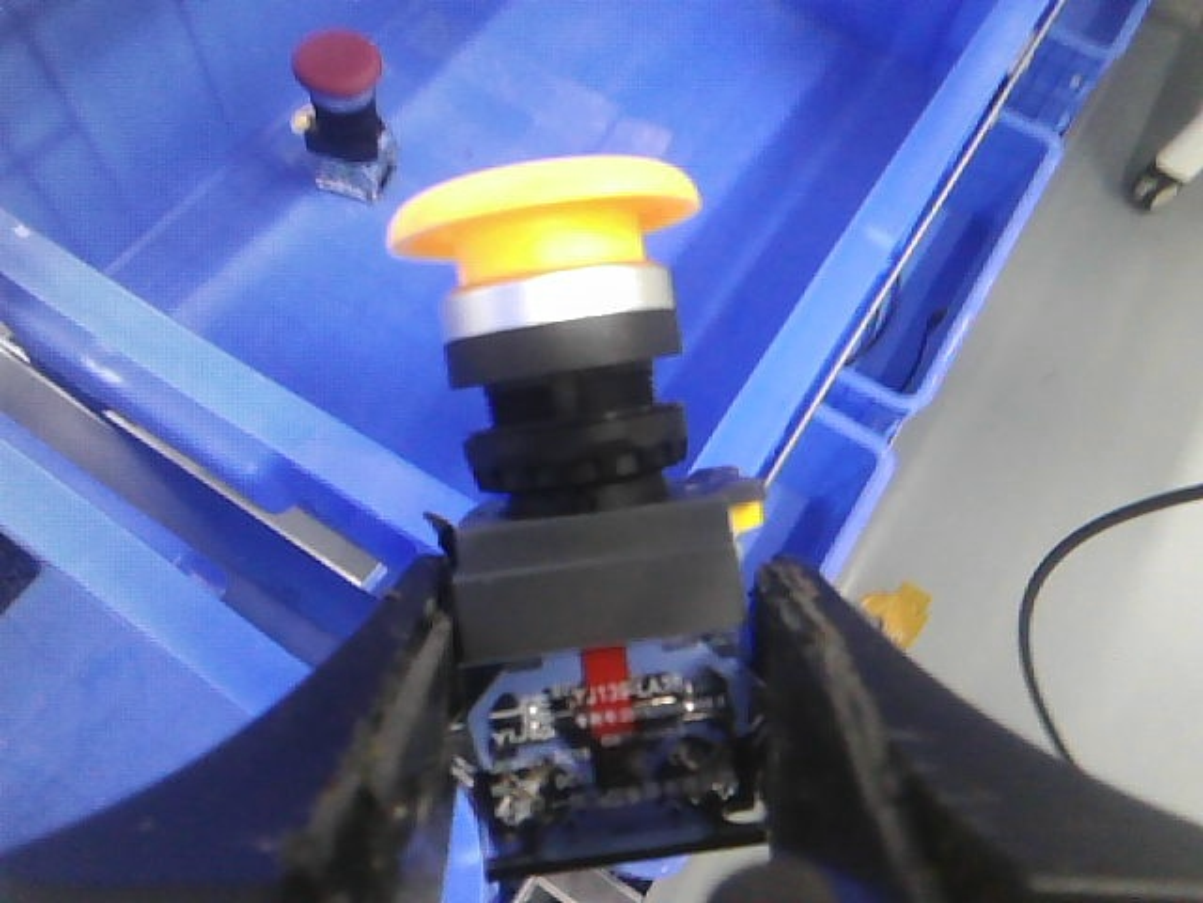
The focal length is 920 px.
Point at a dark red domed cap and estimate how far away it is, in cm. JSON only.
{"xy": [335, 61], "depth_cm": 40.8}
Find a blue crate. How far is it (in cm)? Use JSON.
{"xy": [222, 305], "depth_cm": 43.3}
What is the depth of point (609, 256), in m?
0.108
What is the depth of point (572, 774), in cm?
11.0
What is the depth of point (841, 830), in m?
0.083
